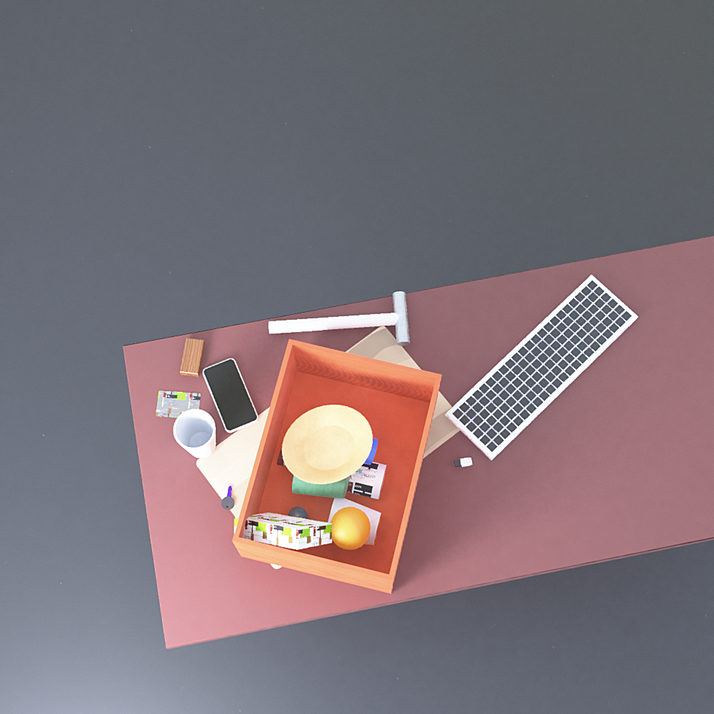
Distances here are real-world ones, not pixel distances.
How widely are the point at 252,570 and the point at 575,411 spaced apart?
2.359 feet

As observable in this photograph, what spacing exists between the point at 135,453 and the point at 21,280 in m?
0.591

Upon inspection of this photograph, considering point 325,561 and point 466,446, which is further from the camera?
point 466,446

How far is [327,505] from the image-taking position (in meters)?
2.396

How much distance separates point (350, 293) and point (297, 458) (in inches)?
42.68

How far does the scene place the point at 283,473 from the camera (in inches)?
95.17

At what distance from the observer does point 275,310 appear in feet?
10.799

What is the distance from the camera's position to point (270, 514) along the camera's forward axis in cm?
232.1

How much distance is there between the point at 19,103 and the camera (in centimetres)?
350.0

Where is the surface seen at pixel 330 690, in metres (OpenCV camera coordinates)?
(-0.065, 0.814, 2.973)

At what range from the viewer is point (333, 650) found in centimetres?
300.4

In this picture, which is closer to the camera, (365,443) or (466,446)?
(365,443)

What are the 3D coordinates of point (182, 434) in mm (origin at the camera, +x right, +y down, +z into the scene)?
(-342, 152, 2384)

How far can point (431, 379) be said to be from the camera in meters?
2.318

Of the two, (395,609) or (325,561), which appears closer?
(325,561)

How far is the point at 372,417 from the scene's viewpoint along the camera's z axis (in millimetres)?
2453

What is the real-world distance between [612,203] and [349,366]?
133.0 cm
